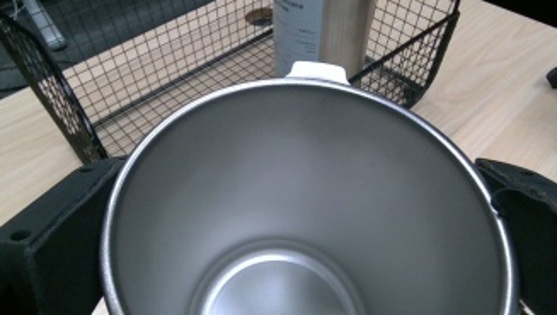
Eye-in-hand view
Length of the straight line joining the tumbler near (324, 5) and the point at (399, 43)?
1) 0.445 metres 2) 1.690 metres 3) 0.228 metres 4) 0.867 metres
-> 3
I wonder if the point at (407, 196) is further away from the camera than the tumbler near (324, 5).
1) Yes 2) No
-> 2
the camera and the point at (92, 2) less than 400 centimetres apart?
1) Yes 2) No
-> 1
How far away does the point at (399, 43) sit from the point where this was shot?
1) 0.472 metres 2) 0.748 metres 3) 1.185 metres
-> 1
